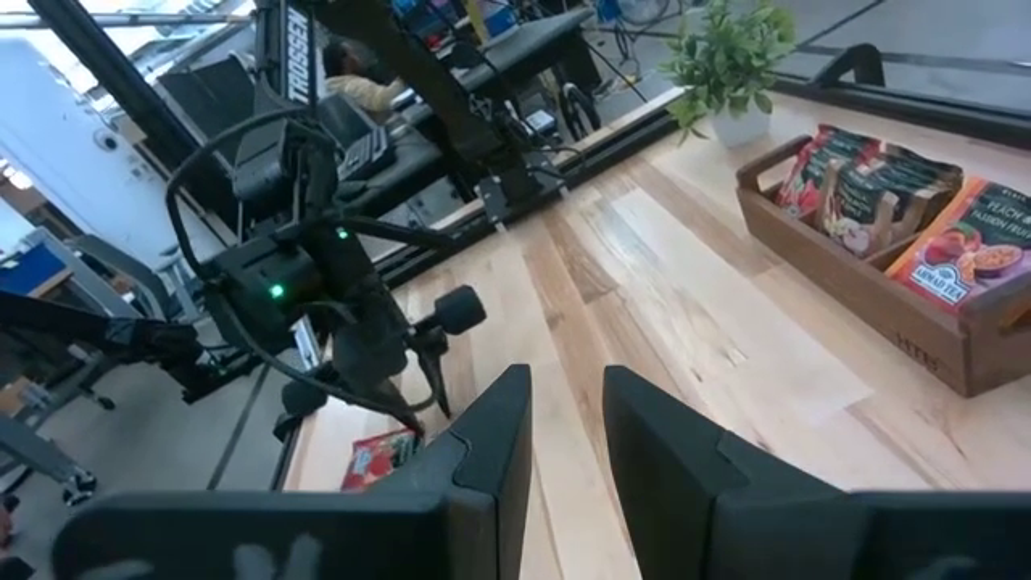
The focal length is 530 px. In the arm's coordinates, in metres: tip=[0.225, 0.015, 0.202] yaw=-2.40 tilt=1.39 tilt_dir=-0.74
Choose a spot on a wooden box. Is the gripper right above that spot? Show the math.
Wooden box: at (972, 347)
Where the gripper would land: below the image
Error right in the image ~ 0.162 m
Error up in the image ~ 0.131 m
Image right, in the arm's axes = (cos(yaw), sin(yaw)) = (cos(-2.40), sin(-2.40)) = (-0.737, -0.675)
Image up, in the arm's axes = (-sin(yaw), cos(yaw)) = (0.675, -0.737)
Move = error right * image right + error up * image up = 0.162 * (-0.737, -0.675) + 0.131 * (0.675, -0.737) = (-0.031, -0.206) m
New position = tip + move = (0.225, 0.015) + (-0.031, -0.206) = (0.194, -0.191) m
Length of the move = sqrt((-0.031)**2 + (-0.206)**2) = 0.208 m
Lined up (within 0.02 m)? 0.208 >= 0.02, so no
